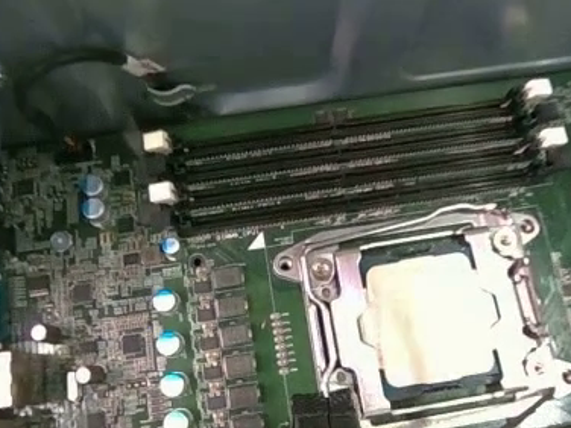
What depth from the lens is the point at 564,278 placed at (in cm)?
22.6

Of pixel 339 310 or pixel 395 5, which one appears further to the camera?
pixel 339 310

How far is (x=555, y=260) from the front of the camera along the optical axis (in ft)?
0.749

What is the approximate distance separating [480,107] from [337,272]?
9.0 centimetres

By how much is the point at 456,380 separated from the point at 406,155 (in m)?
0.086

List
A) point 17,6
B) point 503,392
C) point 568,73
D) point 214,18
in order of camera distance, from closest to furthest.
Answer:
point 17,6, point 214,18, point 503,392, point 568,73

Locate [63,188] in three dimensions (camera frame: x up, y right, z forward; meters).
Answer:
(0.010, -0.086, 0.232)

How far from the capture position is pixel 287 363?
217 mm

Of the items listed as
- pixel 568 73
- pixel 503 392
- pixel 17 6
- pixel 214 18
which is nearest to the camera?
pixel 17 6

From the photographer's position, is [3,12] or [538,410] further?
[538,410]

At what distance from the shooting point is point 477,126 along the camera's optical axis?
239mm

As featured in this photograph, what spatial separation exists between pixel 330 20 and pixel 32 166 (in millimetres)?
128

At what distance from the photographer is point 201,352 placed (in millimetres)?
217

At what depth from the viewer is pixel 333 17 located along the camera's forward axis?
19.1cm

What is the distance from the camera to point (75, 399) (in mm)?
211

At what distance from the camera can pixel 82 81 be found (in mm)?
198

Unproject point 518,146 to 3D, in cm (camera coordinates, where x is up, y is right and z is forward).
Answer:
(2.7, 9.2, 23.5)

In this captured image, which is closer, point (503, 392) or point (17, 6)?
point (17, 6)

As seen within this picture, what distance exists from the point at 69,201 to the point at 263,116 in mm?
82

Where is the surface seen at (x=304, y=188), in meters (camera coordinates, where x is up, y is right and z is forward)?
(0.010, 0.007, 0.232)

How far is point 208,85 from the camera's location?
225mm

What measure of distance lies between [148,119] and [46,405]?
0.360 ft

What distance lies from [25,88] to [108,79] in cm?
2.7
